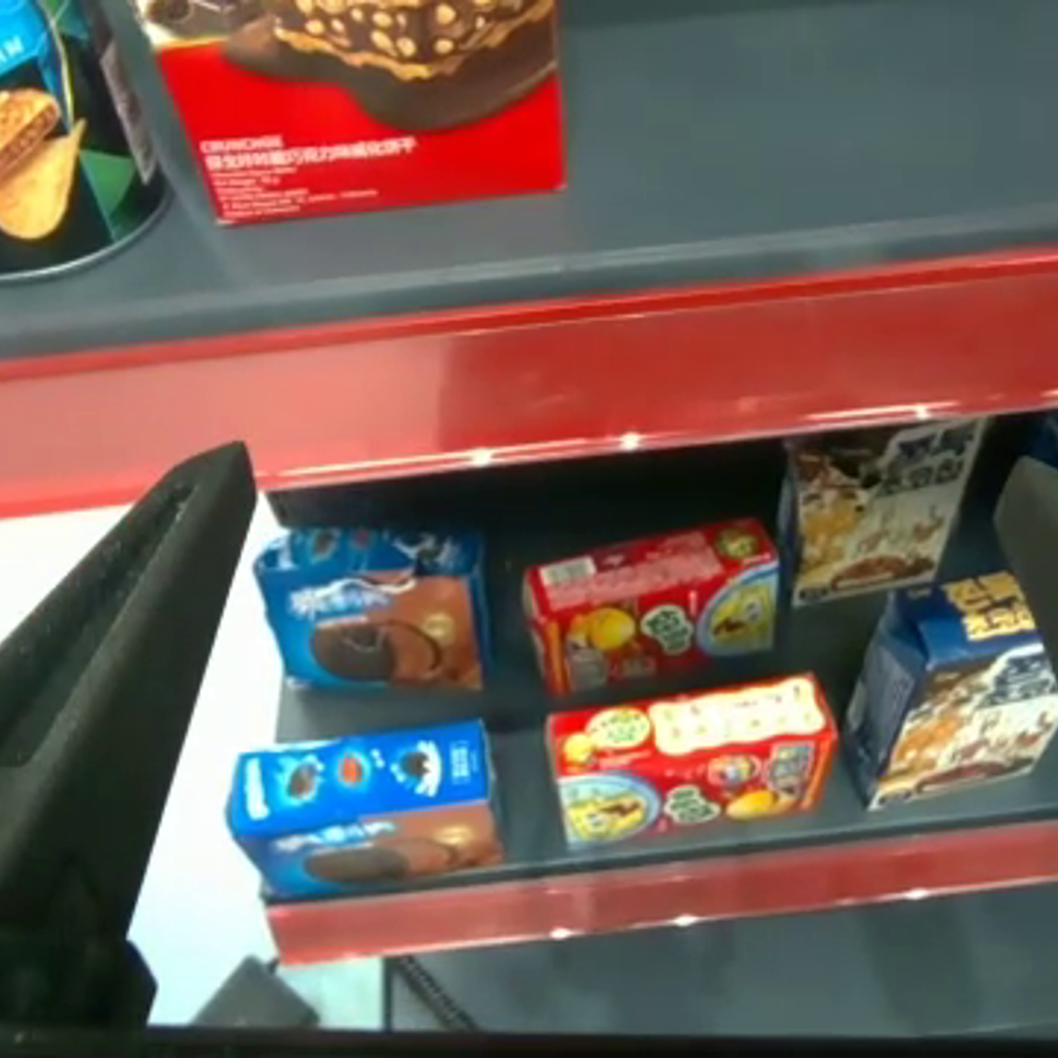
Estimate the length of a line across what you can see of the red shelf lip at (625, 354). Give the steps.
Actual span ≈ 3.7 cm
Edge pixels: (620, 299), (635, 445)
Span in pixels = √((635 − 620)² + (445 − 299)²) = 147 px
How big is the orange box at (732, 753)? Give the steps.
Actual span ≈ 14.2 cm
Edge pixels: (560, 782), (835, 737)
Span in pixels = √((835 − 560)² + (782 − 737)²) = 279 px
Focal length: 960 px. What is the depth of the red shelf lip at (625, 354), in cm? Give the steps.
Distance from the camera = focal length × actual span / span in pixels = 960 × 3.7 / 147 = 24.2 cm
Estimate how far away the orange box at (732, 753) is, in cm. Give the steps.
Distance from the camera = focal length × actual span / span in pixels = 960 × 14.2 / 279 = 48.9 cm
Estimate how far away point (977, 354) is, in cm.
24.0
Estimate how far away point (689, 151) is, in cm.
26.0
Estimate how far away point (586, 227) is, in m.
0.241
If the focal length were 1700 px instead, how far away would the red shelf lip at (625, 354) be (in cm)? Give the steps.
Distance from the camera = focal length × actual span / span in pixels = 1700 × 3.7 / 147 = 42.8 cm
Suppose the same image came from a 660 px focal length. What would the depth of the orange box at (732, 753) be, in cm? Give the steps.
Distance from the camera = focal length × actual span / span in pixels = 660 × 14.2 / 279 = 33.6 cm
